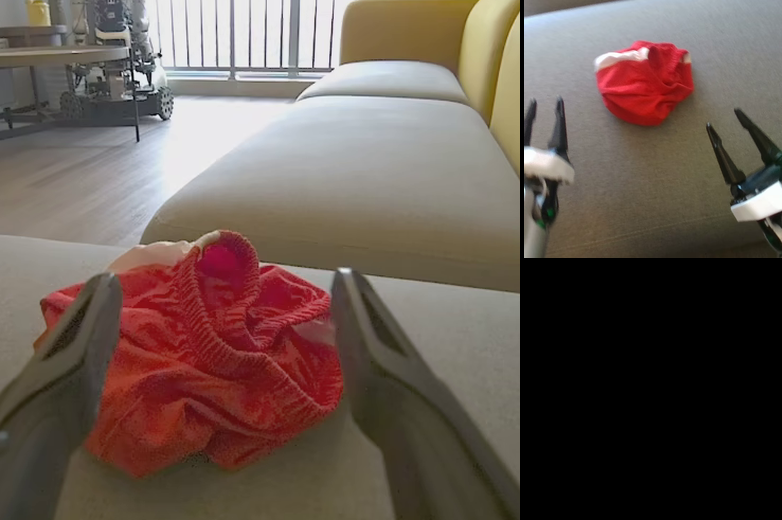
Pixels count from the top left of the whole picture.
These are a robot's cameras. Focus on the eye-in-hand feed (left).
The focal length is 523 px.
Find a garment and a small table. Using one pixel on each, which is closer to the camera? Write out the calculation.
Garment: at (216, 359), depth ~ 25.7 cm
Small table: at (46, 58), depth ~ 237.8 cm
Compare the depths: 25.7 < 237.8
Closer to the camera: garment
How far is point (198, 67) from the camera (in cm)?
436.0
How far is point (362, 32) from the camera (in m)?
2.800
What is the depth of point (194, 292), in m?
0.276
